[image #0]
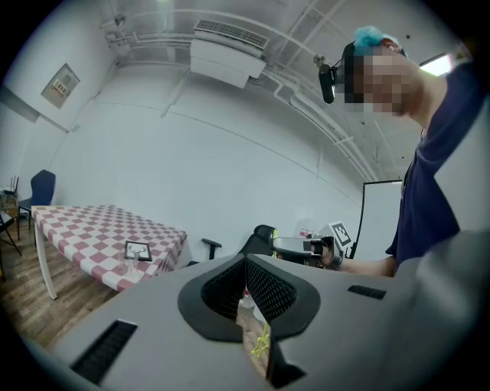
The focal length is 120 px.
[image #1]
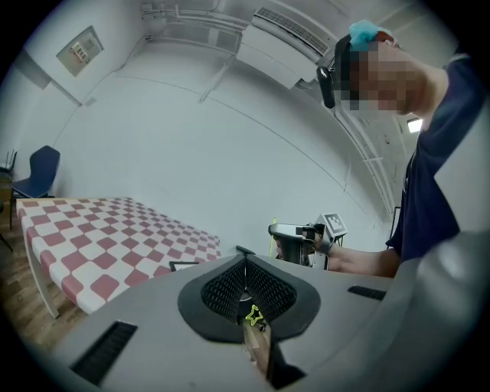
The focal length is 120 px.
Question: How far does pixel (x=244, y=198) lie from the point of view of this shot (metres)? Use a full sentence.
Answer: In this image, the depth of pixel (x=244, y=198) is roughly 1.19 meters.

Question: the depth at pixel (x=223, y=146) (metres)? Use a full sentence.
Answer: Pixel (x=223, y=146) appears at a camera distance of 1.14 meters.

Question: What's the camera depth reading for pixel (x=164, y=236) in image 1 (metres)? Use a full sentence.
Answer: Measured from the camera, pixel (x=164, y=236) in image 1 is 0.62 meters away.

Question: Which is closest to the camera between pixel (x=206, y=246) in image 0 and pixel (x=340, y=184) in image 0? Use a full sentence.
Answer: The nearer to the camera, of pixel (x=206, y=246) in image 0 and pixel (x=340, y=184) in image 0, is pixel (x=206, y=246) in image 0.

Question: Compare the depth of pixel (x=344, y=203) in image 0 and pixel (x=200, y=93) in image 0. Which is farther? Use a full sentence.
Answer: Of pixel (x=344, y=203) in image 0 and pixel (x=200, y=93) in image 0, the camera is farther from pixel (x=344, y=203) in image 0.

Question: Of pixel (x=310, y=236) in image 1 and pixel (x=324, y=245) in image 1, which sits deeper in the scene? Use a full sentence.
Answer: Of pixel (x=310, y=236) in image 1 and pixel (x=324, y=245) in image 1, the more distant from the viewpoint is pixel (x=310, y=236) in image 1.

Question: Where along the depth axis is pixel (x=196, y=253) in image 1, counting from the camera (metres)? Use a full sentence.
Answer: From where the picture was taken, pixel (x=196, y=253) in image 1 is about 0.63 meters away.

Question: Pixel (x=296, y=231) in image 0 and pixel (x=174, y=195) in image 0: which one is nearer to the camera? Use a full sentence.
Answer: Of the two, pixel (x=296, y=231) in image 0 and pixel (x=174, y=195) in image 0, the one nearest the camera is pixel (x=174, y=195) in image 0.

